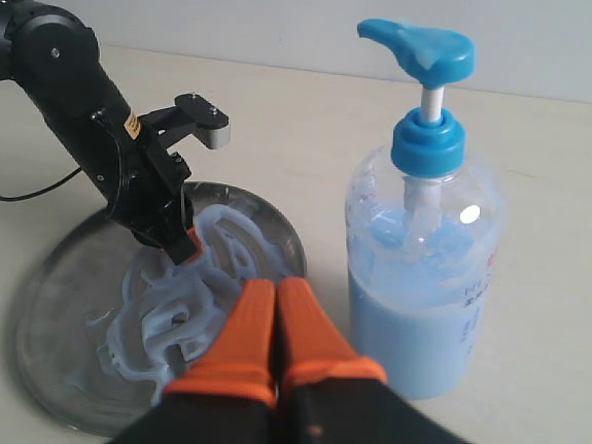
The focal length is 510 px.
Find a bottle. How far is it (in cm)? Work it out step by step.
Position in the image: (425, 204)
Edges: (346, 205), (501, 216)
Size in the image = √((501 - 346)² + (216 - 205)²) = 155 px
Real size ≈ 8.1 cm
Depth = focal length · real size / size in the image = 510 · 8.1 / 155 = 26.7 cm
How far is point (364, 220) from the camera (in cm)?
28.1
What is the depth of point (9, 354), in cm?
43.3
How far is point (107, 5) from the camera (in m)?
0.78
